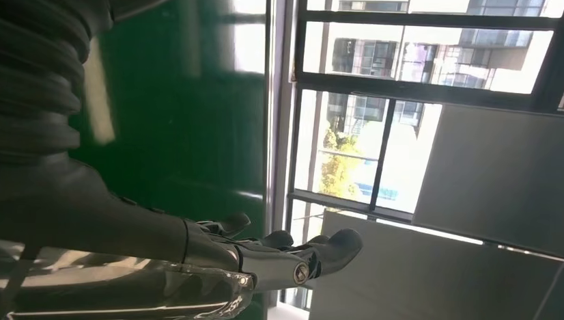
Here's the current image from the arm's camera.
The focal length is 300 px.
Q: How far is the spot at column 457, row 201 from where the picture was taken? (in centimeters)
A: That's 279.7 cm.
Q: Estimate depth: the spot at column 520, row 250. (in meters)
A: 2.686 m or so.
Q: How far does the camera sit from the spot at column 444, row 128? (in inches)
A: Looks like 106.4 in.
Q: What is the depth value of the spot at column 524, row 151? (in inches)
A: The spot at column 524, row 151 sits about 99.0 in away.
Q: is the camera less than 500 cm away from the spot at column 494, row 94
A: yes
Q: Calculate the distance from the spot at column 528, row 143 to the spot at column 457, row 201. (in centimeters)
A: Around 74.6 cm, point to point.
